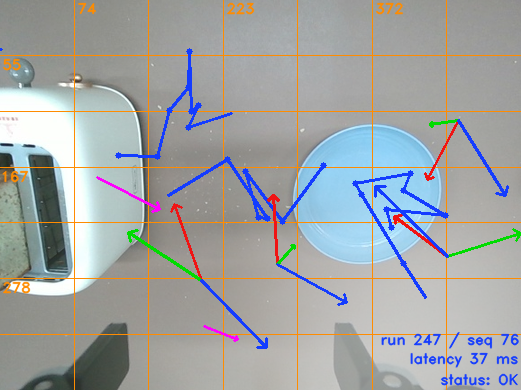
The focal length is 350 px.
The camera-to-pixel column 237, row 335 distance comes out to 577 millimeters.
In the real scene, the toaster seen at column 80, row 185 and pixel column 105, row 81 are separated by 194 millimeters, point to point.
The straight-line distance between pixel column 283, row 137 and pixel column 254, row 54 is 114 millimeters.
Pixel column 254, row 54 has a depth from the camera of 452 millimeters.
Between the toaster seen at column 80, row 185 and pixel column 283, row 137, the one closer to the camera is the toaster seen at column 80, row 185.
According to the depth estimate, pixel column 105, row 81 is 467 millimeters from the camera.
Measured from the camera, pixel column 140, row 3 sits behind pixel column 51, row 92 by 96 millimeters.
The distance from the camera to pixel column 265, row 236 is 524 millimeters.
